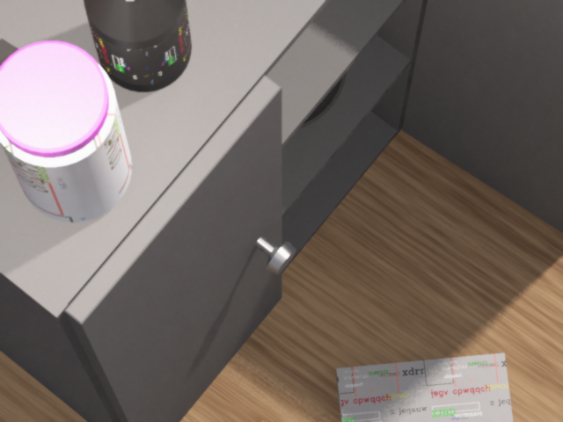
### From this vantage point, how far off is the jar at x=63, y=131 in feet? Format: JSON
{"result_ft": 3.6}

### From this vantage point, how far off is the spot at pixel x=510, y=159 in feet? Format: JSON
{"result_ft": 5.9}

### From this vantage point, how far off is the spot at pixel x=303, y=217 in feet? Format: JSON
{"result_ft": 6.2}

